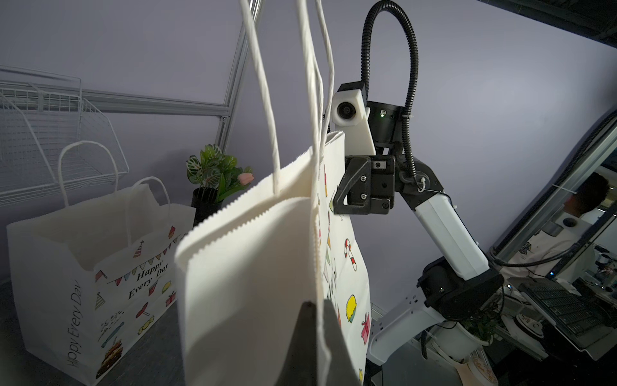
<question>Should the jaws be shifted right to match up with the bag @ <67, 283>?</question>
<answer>No</answer>
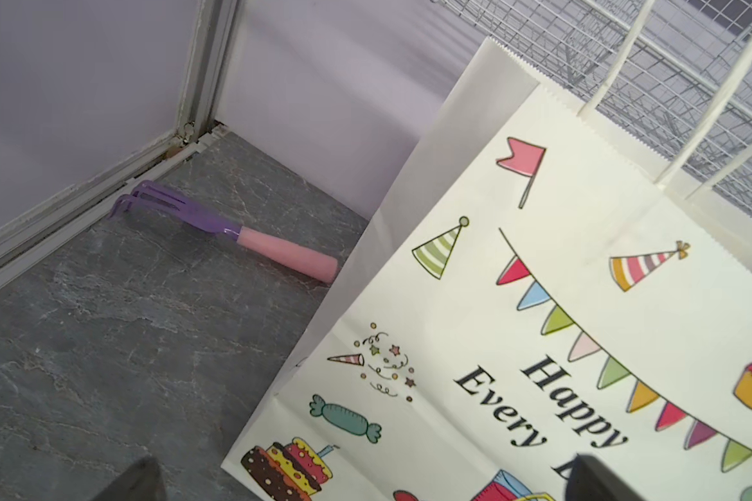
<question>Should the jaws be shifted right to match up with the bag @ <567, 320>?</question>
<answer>Yes</answer>
